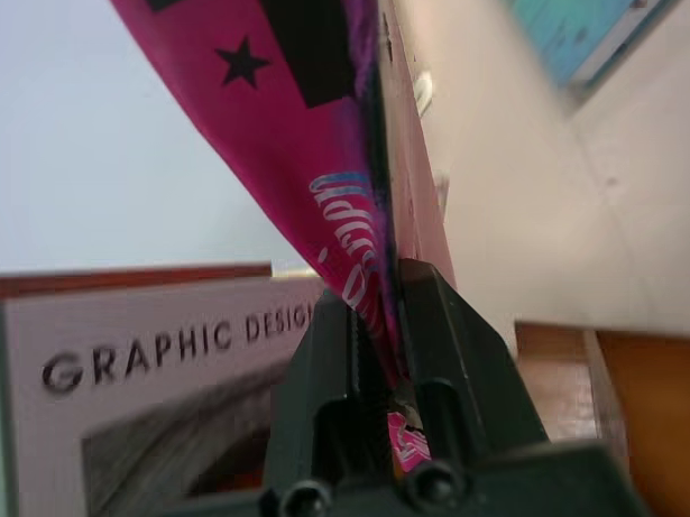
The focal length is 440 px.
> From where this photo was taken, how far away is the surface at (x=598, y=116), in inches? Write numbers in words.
Fourteen inches.
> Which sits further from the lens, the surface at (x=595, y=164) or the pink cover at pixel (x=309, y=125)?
The surface at (x=595, y=164).
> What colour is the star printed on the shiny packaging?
The star is black.
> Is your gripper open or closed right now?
My gripper is closed, with its jaws pinching something between them.
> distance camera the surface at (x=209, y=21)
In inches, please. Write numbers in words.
Two inches.
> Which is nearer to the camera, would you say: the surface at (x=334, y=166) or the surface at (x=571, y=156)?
The surface at (x=334, y=166).
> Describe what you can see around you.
A shiny, printed piece of packaging rises up in front of me from between my dark jaws. To the left is a pale book or printed cover with large lettering and a grey picture, and behind everything is a pale surface. There is a turquoise object at the top right and something brown at the lower right.
